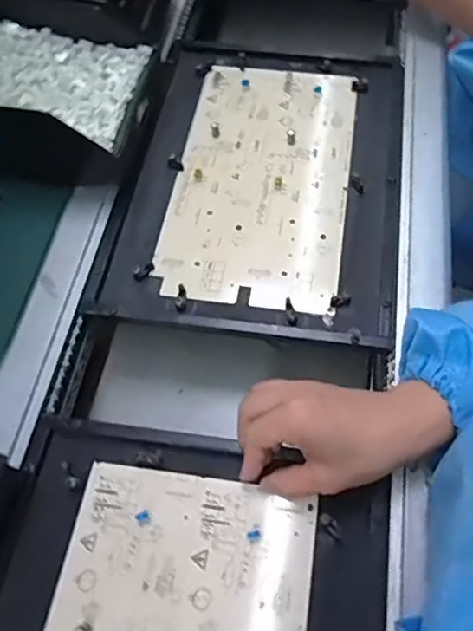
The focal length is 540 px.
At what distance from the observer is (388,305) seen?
0.470 metres

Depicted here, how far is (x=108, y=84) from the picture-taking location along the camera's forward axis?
521mm

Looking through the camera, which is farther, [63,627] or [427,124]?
[427,124]

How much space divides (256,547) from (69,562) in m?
0.132

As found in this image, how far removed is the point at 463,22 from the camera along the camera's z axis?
0.532 meters

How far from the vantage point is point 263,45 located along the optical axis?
688 millimetres

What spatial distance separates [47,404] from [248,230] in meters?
0.223

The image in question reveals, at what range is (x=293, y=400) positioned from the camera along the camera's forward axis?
38.1 cm

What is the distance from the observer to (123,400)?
55.9 cm

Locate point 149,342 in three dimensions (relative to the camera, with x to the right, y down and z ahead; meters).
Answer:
(-0.090, 0.024, 0.597)

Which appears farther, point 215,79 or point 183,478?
point 215,79

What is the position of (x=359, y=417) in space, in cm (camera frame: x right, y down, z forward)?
(8.2, 6.5, 36.7)

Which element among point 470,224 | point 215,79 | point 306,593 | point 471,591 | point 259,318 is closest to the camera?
point 471,591

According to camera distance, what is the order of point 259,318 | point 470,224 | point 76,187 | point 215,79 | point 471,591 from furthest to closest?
point 470,224, point 215,79, point 76,187, point 259,318, point 471,591

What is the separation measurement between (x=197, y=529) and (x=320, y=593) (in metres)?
0.097

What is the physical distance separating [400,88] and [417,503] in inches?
16.22

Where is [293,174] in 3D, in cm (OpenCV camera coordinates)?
(5.7, -14.4, 53.1)

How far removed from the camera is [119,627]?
0.411 meters

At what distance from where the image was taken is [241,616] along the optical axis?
1.327 ft

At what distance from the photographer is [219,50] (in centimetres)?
59.5

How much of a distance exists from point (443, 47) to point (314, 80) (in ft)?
0.544

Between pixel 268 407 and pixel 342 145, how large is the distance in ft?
0.961

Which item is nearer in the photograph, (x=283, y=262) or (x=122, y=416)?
(x=283, y=262)
